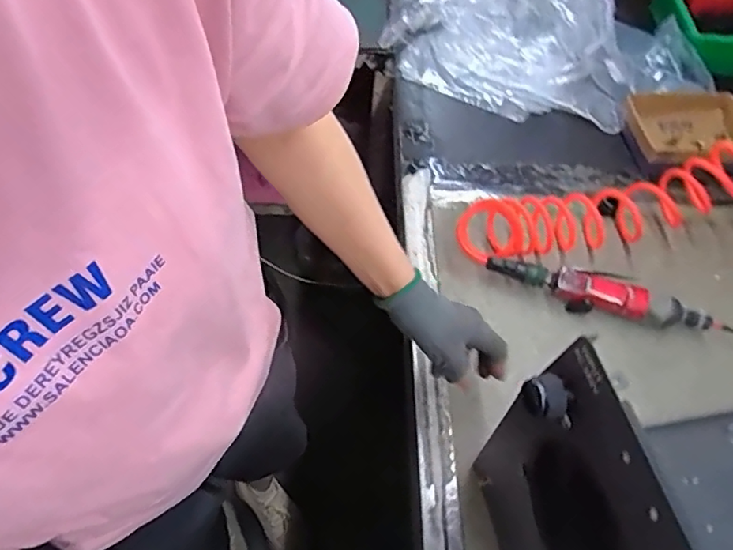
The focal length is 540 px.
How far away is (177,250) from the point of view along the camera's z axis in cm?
26.2

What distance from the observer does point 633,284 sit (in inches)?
26.20

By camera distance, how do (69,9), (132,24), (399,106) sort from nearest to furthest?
1. (69,9)
2. (132,24)
3. (399,106)

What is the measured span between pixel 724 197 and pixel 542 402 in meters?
0.63

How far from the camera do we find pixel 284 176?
18.17 inches

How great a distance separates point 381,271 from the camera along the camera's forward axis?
0.50 m

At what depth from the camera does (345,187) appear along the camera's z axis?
461 millimetres

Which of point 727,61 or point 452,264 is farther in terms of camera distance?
point 727,61

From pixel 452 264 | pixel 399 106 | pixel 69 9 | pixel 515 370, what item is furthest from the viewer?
pixel 399 106

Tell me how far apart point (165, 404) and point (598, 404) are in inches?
9.81

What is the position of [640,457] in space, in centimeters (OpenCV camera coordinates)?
(14.5, 9.7, 29.1)

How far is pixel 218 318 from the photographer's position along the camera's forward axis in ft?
1.03

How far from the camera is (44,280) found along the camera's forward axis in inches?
8.28

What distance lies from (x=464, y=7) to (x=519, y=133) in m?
0.27

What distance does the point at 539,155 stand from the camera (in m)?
0.85

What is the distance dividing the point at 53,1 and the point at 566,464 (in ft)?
1.23

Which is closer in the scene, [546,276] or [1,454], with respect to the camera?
[1,454]

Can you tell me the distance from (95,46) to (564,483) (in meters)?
0.37

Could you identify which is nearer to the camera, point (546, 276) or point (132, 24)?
point (132, 24)

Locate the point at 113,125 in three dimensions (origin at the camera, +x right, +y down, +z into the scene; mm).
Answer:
(-102, -60, 215)

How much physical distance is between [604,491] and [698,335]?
1.390ft

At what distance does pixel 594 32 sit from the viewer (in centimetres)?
92.4

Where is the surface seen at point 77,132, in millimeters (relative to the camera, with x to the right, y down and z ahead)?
(-109, -53, 201)
